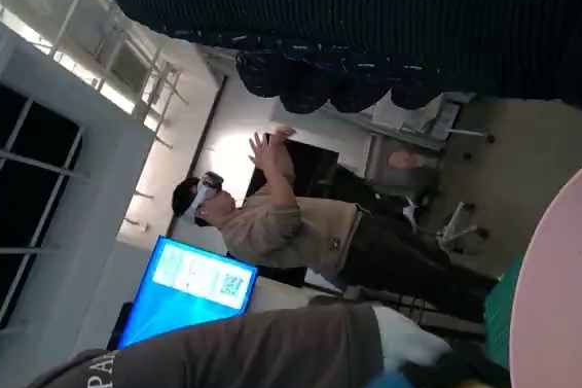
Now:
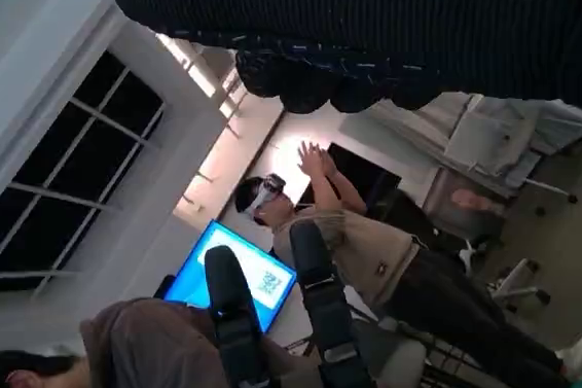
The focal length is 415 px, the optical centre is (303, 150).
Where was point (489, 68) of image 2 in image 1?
on the gripper
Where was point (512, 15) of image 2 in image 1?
on the gripper
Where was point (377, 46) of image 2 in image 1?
on the gripper
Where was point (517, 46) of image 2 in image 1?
on the gripper
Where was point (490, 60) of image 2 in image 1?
on the gripper
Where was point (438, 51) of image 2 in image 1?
on the gripper
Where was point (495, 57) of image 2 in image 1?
on the gripper
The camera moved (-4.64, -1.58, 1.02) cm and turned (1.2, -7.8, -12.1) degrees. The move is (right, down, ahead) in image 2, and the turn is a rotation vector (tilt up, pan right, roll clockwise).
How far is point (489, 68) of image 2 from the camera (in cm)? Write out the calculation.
Match in image 1: it moves with the camera, so can't triangulate
Estimated depth ≈ 6.9 cm
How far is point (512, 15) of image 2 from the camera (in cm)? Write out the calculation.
Match in image 1: it moves with the camera, so can't triangulate
Estimated depth ≈ 6.4 cm
